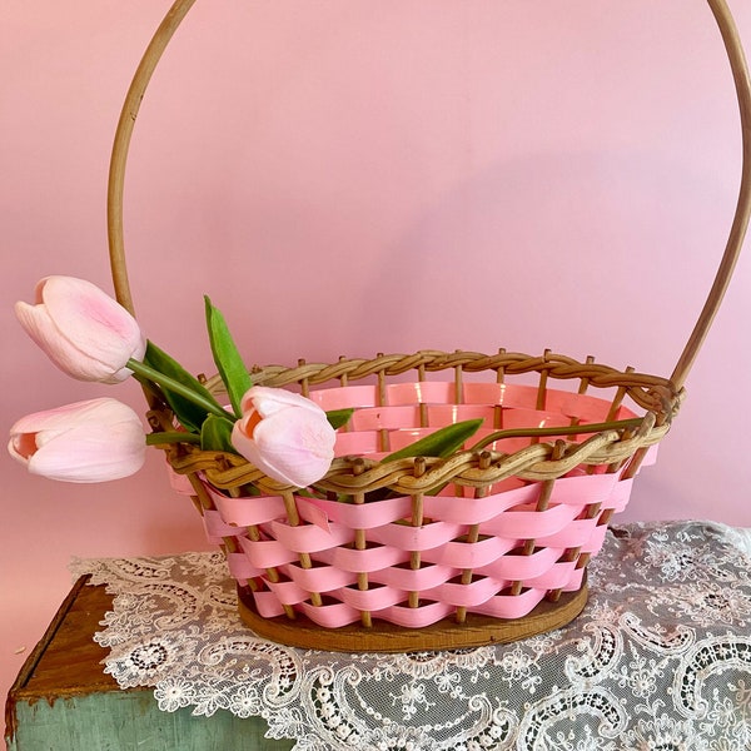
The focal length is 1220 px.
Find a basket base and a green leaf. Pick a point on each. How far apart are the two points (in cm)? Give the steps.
Basket base: at (413, 637), depth: about 56.4 cm
Green leaf: at (227, 357), depth: about 53.6 cm
Gap across the image: about 15.4 cm
Depth gap = 56.4 - 53.6 = 2.8 cm
Distance = sqrt(gap across the image^2 + depth gap^2) = sqrt(15.4^2 + 2.8^2) = 15.7 cm
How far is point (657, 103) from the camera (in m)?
0.779
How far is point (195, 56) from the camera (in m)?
0.753
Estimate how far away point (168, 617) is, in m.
0.608
